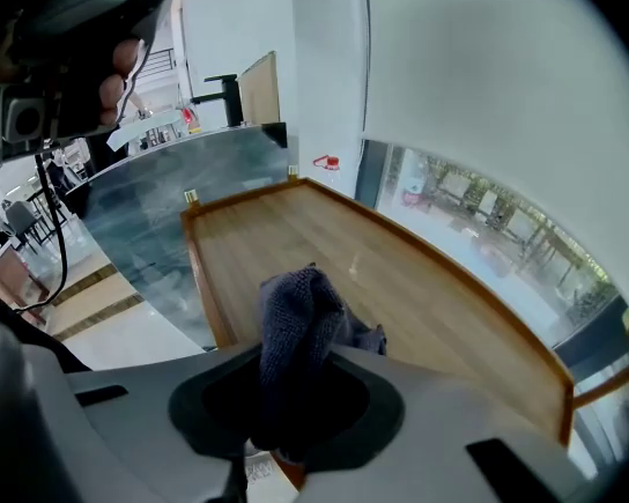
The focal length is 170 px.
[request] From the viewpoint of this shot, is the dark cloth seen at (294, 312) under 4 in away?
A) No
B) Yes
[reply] B
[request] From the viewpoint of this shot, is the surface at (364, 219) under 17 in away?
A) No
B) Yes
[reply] B
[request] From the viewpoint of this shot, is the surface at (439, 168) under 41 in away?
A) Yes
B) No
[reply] A
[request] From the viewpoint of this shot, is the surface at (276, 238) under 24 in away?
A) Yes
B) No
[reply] A
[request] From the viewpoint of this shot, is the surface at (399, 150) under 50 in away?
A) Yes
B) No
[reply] A
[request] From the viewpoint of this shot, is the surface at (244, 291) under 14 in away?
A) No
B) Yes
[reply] B
